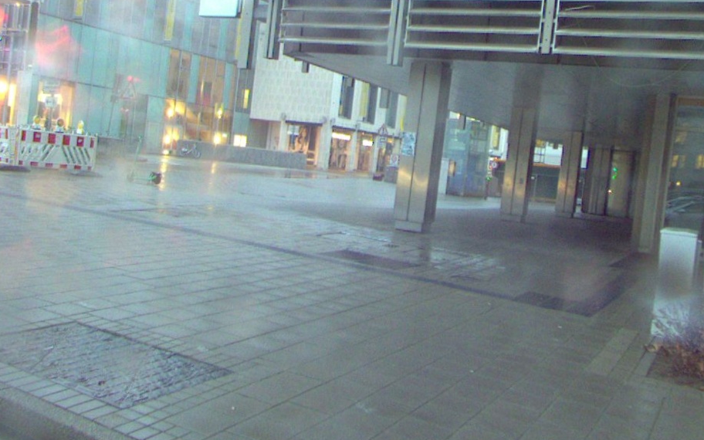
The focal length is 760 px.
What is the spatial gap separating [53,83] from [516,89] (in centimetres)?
1294

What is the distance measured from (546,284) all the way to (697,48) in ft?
15.1

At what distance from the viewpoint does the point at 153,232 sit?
34.4ft

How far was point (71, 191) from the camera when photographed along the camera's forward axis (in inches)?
784

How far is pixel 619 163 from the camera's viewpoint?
3451 centimetres

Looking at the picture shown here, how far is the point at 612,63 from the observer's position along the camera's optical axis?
12.2m

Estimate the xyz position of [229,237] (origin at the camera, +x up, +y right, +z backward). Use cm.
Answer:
(-23, -175, -1087)

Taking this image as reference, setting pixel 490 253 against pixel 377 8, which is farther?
pixel 377 8

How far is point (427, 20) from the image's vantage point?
13.6m

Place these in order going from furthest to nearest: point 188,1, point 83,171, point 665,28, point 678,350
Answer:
1. point 188,1
2. point 83,171
3. point 665,28
4. point 678,350

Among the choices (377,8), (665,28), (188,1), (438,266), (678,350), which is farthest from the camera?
(188,1)

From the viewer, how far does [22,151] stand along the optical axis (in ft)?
61.9

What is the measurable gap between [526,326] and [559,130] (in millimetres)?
23551

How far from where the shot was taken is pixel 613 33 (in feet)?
36.8

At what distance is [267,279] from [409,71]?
29.4ft

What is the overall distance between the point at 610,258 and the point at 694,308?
7.06 metres

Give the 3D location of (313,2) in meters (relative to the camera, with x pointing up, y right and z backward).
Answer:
(4.08, -0.76, -14.60)

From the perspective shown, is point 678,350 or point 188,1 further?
point 188,1

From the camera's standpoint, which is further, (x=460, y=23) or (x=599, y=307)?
(x=460, y=23)

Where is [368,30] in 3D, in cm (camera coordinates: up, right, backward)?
(313, 28, -1288)

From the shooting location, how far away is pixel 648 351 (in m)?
6.98

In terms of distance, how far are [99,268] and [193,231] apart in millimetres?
3715

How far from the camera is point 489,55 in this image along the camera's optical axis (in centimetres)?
1312
